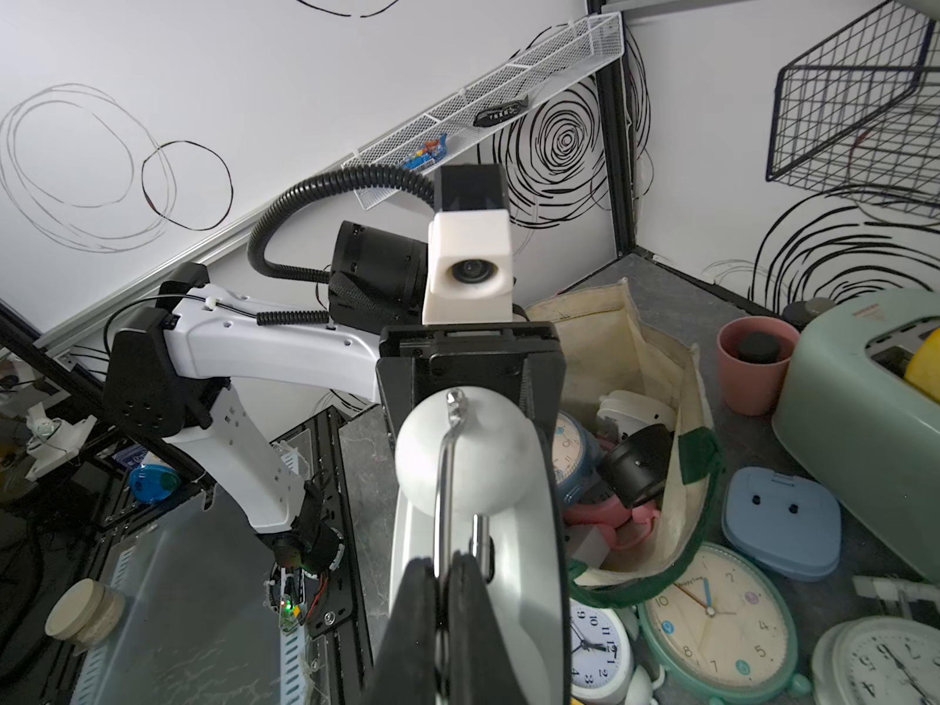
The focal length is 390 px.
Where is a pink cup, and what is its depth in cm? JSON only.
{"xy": [751, 383], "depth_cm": 46.3}
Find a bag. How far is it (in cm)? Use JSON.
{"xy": [617, 353], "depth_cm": 48.6}
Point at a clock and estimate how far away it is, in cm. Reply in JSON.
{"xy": [880, 659], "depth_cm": 31.2}
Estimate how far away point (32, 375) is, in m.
0.744
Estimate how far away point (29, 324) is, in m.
0.603
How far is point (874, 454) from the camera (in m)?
0.346
